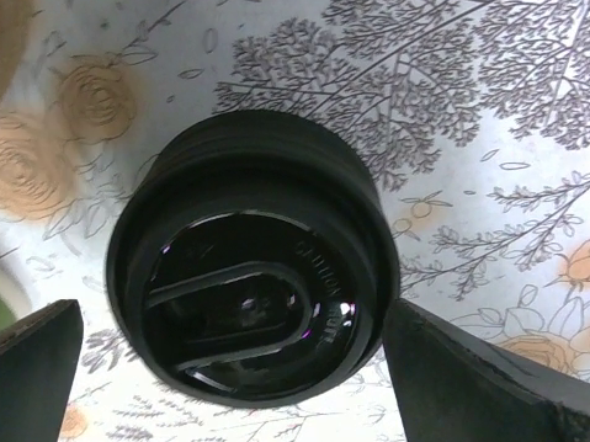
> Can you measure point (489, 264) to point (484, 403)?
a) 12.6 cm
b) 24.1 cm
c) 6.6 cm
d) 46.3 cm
a
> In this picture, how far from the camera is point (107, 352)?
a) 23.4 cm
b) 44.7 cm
a
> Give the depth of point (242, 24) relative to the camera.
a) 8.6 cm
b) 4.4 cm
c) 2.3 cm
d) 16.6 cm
d
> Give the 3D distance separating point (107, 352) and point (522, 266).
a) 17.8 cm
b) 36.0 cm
a
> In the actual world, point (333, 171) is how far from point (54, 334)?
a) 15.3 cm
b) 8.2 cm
b
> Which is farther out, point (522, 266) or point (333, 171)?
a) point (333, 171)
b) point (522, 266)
b
